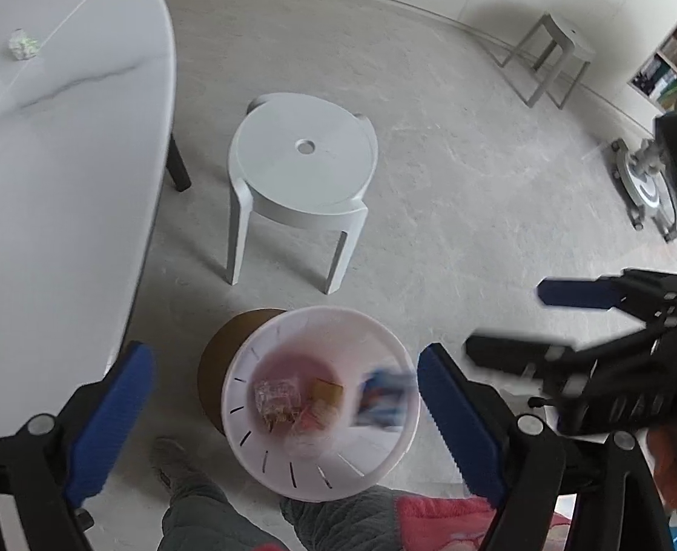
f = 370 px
the table at (48, 197) vs the spot at (11, 5) farther - The spot at (11, 5).
proximity winner the pale paper ball at (23, 43) vs the grey stool at (304, 161) - The pale paper ball.
sensor-to-white bin at (322, 471) distance - 0.49 m.
camera-to-spot at (379, 31) distance - 1.48 m.
the spot at (384, 262) observed depth - 1.10 m.
the grey stool at (304, 161) distance from the spot at (490, 7) - 1.68 m.
distance from camera to the spot at (250, 90) - 1.21 m.
